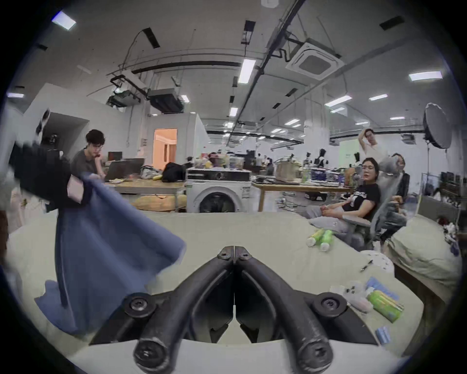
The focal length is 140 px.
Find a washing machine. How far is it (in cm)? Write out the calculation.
Position in the image: (216, 190)
Endpoints: (186, 190), (250, 190)
Span in pixels = 250 - 186 = 64 px
Actual span ≈ 60.0 cm
Distance from the camera = focal length · actual span / span in pixels = 140 · 60.0 / 64 = 131.2 cm
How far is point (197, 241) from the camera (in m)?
0.570
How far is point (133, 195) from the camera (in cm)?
102.3
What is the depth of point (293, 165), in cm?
148.0
